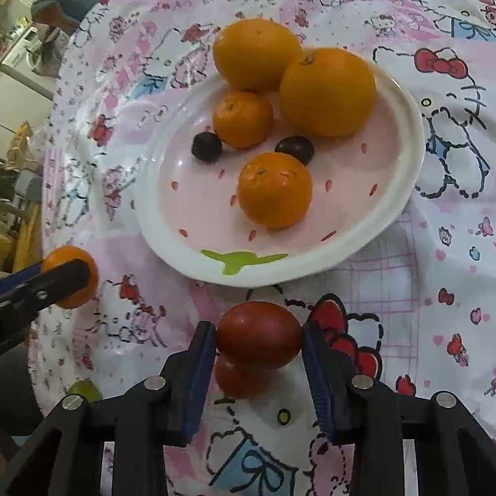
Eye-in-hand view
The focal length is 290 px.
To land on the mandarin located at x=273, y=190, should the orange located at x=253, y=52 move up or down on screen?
Down.
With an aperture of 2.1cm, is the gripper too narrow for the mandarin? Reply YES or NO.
YES.
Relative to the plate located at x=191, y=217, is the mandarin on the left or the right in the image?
Right.
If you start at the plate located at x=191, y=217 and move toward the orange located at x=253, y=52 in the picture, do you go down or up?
Up.
